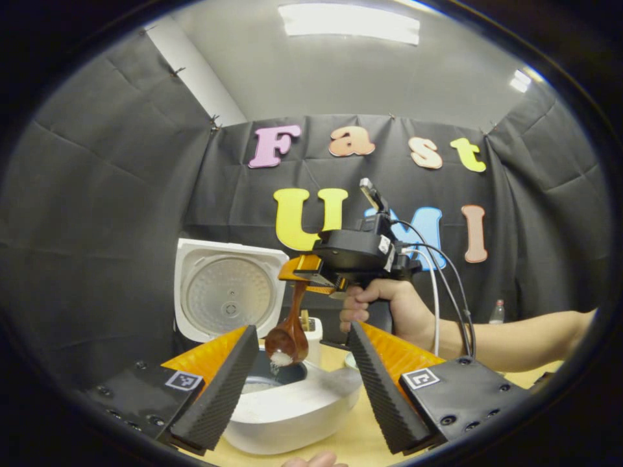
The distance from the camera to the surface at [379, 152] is 100.8 centimetres.
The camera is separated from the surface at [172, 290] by 82.9 centimetres.
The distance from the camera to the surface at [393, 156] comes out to 99.2 centimetres.
